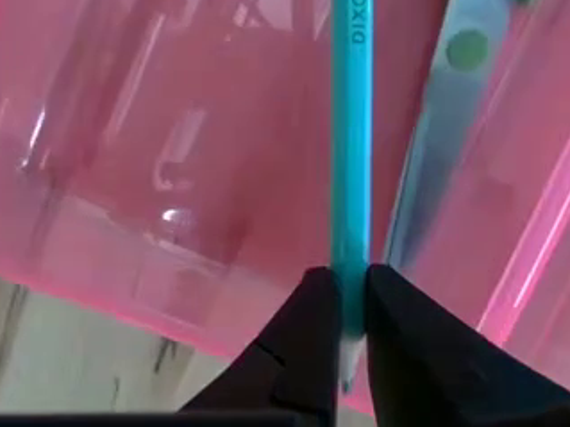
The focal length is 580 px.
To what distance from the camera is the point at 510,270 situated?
167 mm

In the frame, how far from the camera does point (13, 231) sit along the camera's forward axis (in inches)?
6.10

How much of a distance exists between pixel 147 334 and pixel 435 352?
110 mm

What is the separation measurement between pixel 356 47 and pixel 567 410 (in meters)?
0.072

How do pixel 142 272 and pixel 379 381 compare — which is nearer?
pixel 379 381

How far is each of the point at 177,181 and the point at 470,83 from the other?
8.0cm

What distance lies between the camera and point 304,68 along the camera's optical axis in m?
0.150

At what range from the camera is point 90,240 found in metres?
0.157

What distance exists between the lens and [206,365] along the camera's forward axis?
0.546ft

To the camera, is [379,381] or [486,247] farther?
[486,247]

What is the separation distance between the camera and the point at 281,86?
0.150 meters

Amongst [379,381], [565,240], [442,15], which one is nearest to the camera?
[379,381]

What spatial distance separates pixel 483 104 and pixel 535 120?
18 millimetres

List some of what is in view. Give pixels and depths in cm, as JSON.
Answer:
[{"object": "thin teal pencil", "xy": [354, 68], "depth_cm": 9.9}]

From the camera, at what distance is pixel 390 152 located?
0.500ft

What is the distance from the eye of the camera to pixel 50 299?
0.160m

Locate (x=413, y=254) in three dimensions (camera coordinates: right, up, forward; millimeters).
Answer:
(35, -11, 157)

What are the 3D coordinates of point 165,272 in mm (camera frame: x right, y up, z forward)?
(-33, -16, 160)
